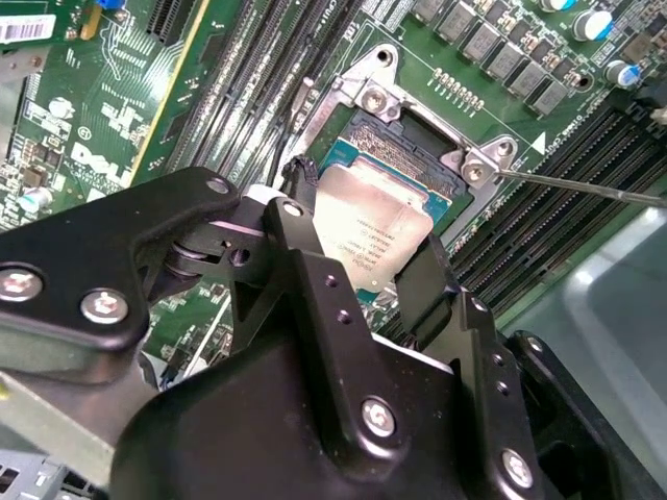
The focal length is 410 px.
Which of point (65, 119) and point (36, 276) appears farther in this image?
point (65, 119)

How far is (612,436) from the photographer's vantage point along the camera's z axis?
9.4 centimetres

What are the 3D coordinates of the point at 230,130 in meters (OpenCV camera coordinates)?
(-0.038, -0.044, 0.156)

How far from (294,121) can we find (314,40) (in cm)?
2.9

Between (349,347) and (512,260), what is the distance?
12.8 cm

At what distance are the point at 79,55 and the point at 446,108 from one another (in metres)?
0.135

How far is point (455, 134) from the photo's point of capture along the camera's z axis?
14.7 centimetres

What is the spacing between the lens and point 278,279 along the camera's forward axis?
9.6cm

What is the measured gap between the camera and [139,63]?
5.86 inches

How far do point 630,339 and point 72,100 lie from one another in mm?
225

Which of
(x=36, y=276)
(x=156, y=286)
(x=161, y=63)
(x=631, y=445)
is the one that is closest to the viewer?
(x=36, y=276)

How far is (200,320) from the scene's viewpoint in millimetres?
211

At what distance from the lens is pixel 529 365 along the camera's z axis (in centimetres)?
11.1

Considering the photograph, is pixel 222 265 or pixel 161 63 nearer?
pixel 222 265

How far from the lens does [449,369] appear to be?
0.098 meters

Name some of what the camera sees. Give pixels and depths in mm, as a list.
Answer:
- cpu [374, 221]: 147 mm

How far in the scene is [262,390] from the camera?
6.6 centimetres

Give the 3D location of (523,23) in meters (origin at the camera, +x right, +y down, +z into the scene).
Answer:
(0.063, -0.073, 0.134)
